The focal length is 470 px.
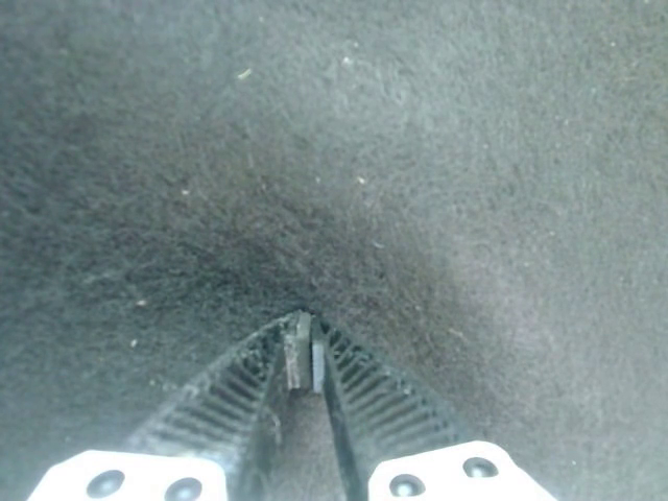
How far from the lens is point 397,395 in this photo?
0.10m

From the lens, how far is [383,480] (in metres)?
0.07

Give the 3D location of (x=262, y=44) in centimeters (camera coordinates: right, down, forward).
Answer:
(-2.3, -5.6, 12.8)

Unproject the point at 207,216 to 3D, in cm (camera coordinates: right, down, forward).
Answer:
(-3.9, -1.0, 13.1)

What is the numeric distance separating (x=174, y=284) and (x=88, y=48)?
0.06m

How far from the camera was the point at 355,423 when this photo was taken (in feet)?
0.30

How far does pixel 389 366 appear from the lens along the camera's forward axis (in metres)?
0.11

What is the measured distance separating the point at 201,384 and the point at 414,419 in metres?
0.04

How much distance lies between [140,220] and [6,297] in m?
0.04

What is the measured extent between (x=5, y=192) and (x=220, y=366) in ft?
0.22

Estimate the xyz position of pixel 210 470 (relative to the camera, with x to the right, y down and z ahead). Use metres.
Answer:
(-0.022, 0.034, 0.074)

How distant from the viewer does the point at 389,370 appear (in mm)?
107

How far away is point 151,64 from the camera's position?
0.12m

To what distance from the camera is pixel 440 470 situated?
77 mm

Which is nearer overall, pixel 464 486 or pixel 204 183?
pixel 464 486

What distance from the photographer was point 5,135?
111 mm

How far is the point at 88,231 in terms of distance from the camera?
0.410 ft

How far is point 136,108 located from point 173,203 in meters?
0.03

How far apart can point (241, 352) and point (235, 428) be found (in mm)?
24

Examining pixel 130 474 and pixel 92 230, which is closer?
pixel 130 474
